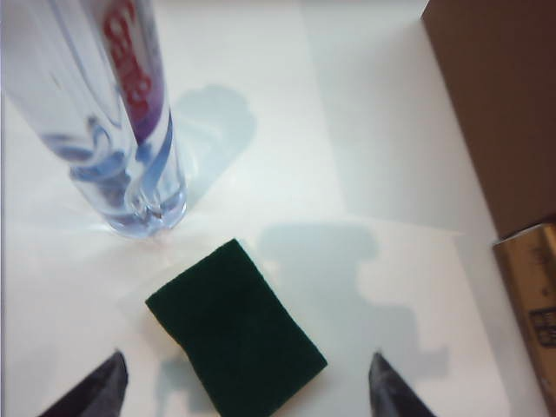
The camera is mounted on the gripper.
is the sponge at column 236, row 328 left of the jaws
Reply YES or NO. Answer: YES
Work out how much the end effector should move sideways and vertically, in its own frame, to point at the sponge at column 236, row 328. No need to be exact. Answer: 2 centimetres left, 11 centimetres down
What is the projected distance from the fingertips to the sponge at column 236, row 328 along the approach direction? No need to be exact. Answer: 12 centimetres
